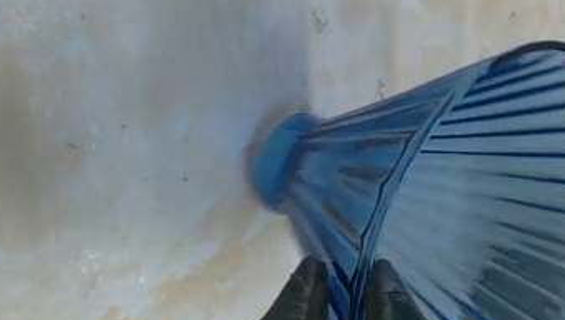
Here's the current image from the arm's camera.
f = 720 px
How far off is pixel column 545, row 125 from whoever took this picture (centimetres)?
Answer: 17.1 centimetres
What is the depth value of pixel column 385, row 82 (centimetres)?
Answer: 23.9 centimetres
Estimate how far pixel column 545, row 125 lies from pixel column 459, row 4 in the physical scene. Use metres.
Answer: 0.096 metres
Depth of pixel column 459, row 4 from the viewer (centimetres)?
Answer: 25.5 centimetres
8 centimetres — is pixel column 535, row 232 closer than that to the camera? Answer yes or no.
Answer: No
